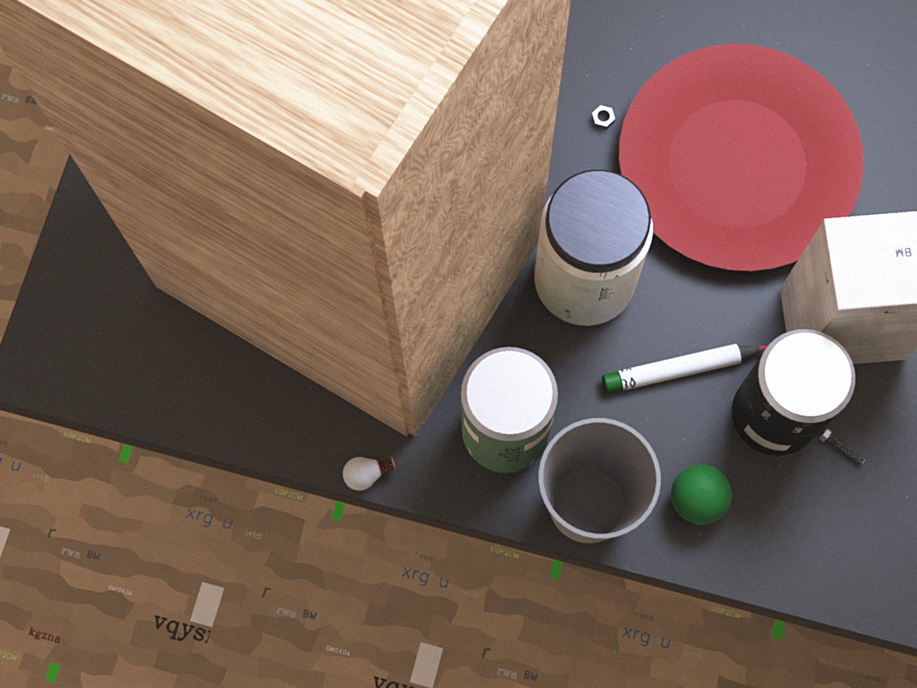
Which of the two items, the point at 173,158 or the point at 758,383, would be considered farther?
the point at 758,383

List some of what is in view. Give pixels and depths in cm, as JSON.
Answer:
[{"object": "can", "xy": [507, 409], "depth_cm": 104.4}, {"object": "box", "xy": [858, 286], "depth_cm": 102.9}]

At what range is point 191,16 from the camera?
2.317 feet

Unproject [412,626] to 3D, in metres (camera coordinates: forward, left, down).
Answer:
(1.781, 0.054, 0.327)

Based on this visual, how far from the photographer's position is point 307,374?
1.165 m

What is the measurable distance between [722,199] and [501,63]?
48.4cm

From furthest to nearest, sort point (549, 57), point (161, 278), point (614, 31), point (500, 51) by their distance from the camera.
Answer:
point (614, 31)
point (161, 278)
point (549, 57)
point (500, 51)

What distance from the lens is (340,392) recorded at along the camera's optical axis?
45.49 inches

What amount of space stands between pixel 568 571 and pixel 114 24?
1.201m

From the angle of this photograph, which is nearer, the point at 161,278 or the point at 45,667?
the point at 161,278

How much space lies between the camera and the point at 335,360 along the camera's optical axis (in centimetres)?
105.3

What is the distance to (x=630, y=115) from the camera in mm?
1211

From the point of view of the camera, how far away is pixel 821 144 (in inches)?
47.83

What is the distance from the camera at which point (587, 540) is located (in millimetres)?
1085

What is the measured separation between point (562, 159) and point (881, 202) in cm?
25.4

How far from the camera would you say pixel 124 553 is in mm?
1806

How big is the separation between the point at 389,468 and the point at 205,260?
23.4 centimetres

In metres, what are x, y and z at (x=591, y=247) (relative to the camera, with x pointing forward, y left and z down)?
(1.058, -0.092, -0.066)
